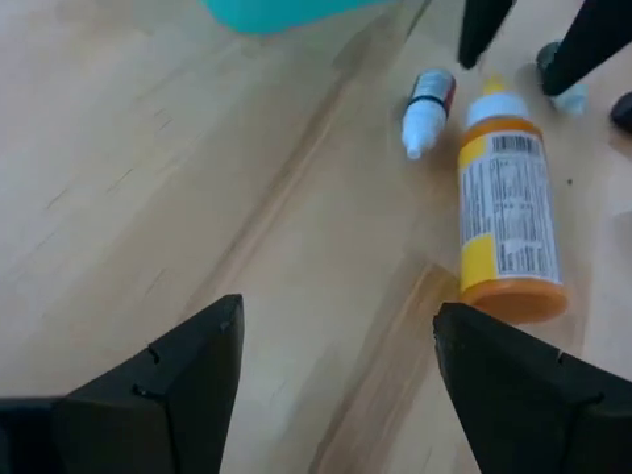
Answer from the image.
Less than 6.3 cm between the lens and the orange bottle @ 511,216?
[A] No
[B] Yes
[A]
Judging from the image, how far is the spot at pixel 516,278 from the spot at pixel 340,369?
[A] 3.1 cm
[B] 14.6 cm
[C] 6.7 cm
[C]
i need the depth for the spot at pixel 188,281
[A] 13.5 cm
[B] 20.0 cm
[A]
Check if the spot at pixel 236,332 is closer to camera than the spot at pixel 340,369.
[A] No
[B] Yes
[B]
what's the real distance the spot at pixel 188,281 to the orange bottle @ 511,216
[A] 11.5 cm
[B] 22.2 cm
[A]
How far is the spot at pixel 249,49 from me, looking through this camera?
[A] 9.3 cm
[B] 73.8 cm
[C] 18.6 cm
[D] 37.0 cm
[C]
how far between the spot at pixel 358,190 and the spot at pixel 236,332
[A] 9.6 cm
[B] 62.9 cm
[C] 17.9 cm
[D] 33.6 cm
[A]
